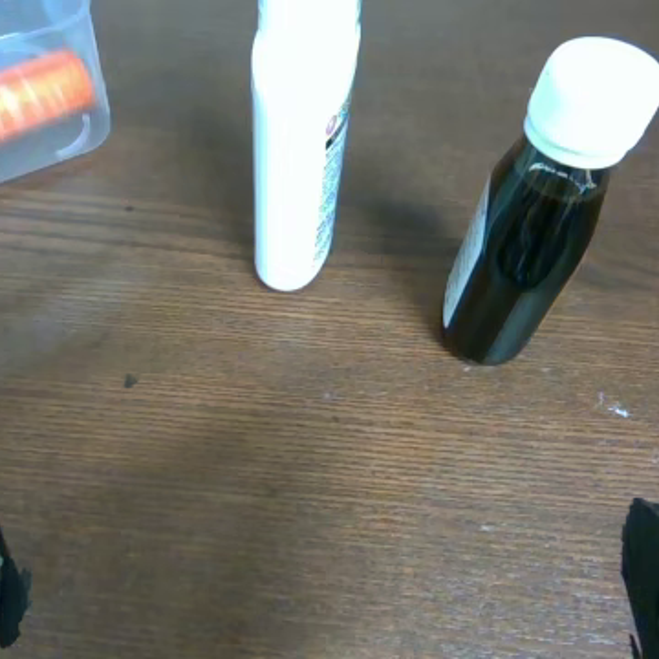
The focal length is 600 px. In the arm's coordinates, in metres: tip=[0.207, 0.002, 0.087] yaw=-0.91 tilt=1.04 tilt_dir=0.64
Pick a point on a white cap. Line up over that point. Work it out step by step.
White cap: pixel (599, 90)
Going straight down, the gripper lands at: (278, 636)
Error right in the image ≈ 0.077 m
Error up in the image ≈ 0.110 m
Image right, in the arm's axes = (cos(yaw), sin(yaw)) = (cos(-0.91), sin(-0.91)) = (0.614, -0.790)
Image up, in the arm's axes = (-sin(yaw), cos(yaw)) = (0.790, 0.614)
Move = error right × image right + error up × image up = 0.077 × (0.614, -0.790) + 0.110 × (0.790, 0.614) = (0.134, 0.007) m
Goal = tip + move = (0.207, 0.002) + (0.134, 0.007) = (0.341, 0.009) m
Distance to move = √(0.134² + 0.007²) = 0.134 m
Lined up to begin with (within 0.02 m)? 0.134 ≥ 0.02, so no
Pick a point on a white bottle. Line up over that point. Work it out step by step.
White bottle: pixel (290, 88)
Going straight down, the gripper lands at: (278, 636)
Error right in the image ≈ -0.001 m
Error up in the image ≈ 0.130 m
Image right, in the arm's axes = (cos(yaw), sin(yaw)) = (cos(-0.91), sin(-0.91)) = (0.614, -0.790)
Image up, in the arm's axes = (-sin(yaw), cos(yaw)) = (0.790, 0.614)
Move = error right × image right + error up × image up = -0.001 × (0.614, -0.790) + 0.130 × (0.790, 0.614) = (0.102, 0.081) m
Goal = tip + move = (0.207, 0.002) + (0.102, 0.081) = (0.309, 0.083) m
Distance to move = √(0.102² + 0.081²) = 0.130 m
Lined up to begin with (within 0.02 m)? 0.130 ≥ 0.02, so no
